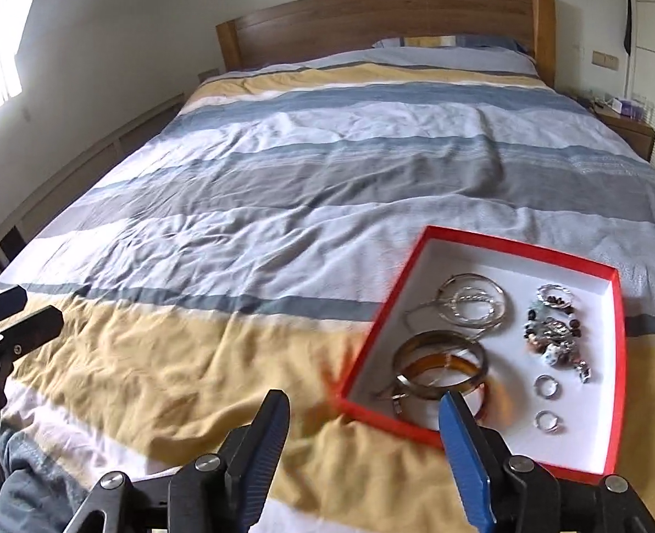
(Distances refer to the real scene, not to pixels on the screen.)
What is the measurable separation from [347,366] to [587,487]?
22.8cm

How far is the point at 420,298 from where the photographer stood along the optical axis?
1.021ft

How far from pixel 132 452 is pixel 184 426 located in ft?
0.205

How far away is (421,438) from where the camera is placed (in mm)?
201

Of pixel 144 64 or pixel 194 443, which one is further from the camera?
pixel 144 64

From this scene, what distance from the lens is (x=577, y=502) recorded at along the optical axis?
0.048 meters

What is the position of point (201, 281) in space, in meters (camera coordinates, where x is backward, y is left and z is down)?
(-0.406, 0.159, 0.016)

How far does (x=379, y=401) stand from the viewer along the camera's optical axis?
24.0 centimetres

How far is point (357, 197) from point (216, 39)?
78.48 inches

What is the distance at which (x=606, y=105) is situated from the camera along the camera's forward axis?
3.805ft

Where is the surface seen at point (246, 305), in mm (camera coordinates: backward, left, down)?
(-353, 87, 39)

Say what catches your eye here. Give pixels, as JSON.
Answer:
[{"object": "amber bangle", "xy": [444, 372]}]

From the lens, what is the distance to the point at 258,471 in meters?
0.074

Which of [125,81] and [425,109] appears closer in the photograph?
[425,109]

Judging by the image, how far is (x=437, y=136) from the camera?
2.005 ft

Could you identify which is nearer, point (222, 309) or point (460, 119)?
point (222, 309)

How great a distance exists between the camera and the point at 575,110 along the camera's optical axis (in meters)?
0.718

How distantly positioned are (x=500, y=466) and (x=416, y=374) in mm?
194
